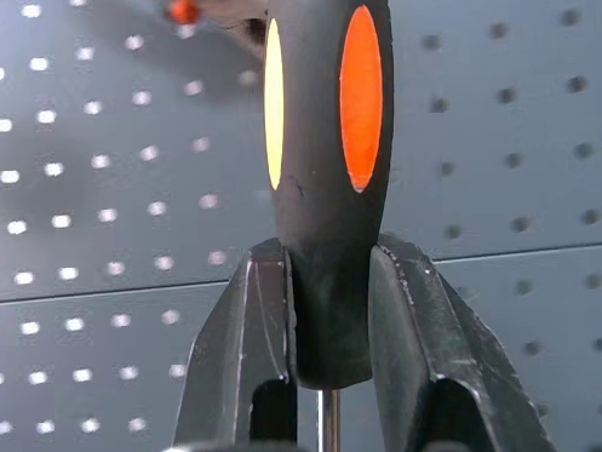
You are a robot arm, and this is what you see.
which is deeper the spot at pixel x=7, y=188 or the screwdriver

spot at pixel x=7, y=188

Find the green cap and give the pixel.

no green cap visible

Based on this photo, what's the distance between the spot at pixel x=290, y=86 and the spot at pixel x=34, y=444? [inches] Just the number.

9.0

